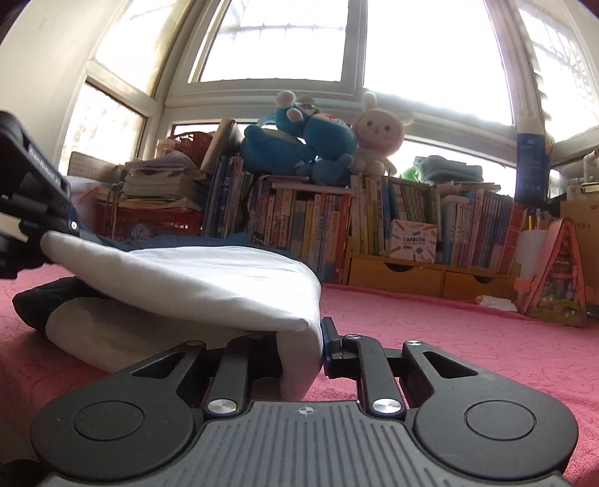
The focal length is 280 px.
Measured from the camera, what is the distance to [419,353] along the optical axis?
0.266 ft

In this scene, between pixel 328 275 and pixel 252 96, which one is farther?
pixel 252 96

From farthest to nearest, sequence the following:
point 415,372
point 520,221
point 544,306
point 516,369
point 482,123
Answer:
1. point 482,123
2. point 520,221
3. point 544,306
4. point 516,369
5. point 415,372

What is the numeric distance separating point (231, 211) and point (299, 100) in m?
0.373

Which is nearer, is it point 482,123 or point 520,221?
point 520,221

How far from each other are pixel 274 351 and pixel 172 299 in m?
0.042

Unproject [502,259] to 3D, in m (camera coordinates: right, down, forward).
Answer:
(0.546, 0.004, 0.646)

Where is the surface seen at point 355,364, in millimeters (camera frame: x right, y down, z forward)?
(17, 37, 91)

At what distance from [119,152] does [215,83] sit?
415 mm

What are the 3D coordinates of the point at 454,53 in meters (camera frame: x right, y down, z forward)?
(0.591, -0.817, 0.776)

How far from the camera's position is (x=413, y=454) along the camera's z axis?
4.0cm

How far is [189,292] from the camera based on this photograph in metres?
0.095

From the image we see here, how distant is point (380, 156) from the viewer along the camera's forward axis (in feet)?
2.435

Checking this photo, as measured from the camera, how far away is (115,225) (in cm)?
62.9

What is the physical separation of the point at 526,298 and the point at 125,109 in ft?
4.258

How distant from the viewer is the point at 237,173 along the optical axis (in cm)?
65.9

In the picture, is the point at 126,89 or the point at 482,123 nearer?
the point at 126,89

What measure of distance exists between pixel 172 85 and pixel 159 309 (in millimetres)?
1115

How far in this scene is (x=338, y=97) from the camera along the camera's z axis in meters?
0.789

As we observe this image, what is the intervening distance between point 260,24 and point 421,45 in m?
0.706

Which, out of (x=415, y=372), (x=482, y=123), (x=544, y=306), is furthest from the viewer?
(x=482, y=123)

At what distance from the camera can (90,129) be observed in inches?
22.67

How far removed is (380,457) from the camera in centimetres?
4.1
